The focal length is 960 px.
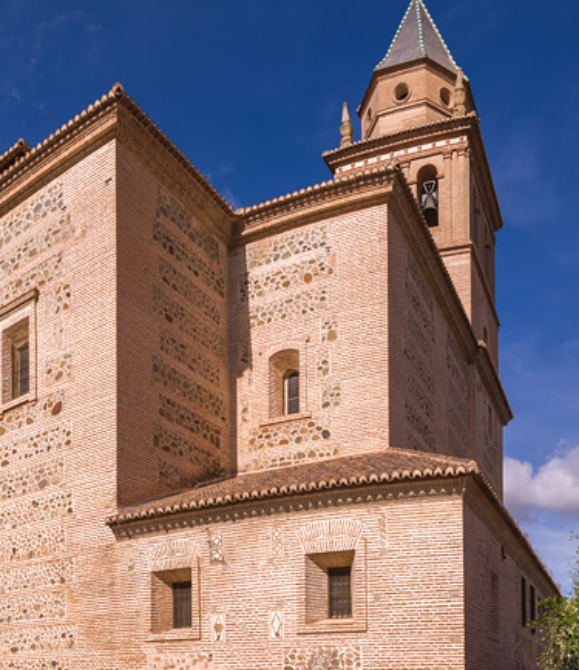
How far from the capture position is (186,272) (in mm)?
20984

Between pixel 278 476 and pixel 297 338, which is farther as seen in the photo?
pixel 297 338

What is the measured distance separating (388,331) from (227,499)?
575 cm

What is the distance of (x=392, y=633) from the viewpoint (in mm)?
14721

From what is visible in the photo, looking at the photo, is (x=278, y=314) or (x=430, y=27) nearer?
(x=278, y=314)

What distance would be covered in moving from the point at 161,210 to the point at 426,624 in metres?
10.4

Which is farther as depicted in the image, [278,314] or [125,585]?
[278,314]

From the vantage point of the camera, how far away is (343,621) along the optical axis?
15.1 metres

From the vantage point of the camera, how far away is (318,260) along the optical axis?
21.4 metres

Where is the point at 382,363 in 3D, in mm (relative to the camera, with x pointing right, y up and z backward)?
(1903, -600, -20052)

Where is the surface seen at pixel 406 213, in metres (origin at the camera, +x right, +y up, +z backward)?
(2.62, 2.72, -22.08)

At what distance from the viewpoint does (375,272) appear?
67.5 ft

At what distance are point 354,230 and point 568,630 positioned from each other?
1201 cm

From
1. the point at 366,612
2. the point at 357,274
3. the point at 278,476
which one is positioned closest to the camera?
the point at 366,612

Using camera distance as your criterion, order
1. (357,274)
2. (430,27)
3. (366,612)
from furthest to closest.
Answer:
(430,27) > (357,274) > (366,612)

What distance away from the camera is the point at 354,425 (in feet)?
65.6

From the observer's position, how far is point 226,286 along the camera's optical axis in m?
22.6

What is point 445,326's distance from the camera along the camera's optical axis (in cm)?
2669

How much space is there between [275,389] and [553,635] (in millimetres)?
11426

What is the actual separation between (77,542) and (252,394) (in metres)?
5.59

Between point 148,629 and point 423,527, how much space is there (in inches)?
219

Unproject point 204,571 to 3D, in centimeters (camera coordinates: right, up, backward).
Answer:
(-149, -416, -1656)

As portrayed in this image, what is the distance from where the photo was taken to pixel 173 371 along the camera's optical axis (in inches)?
788
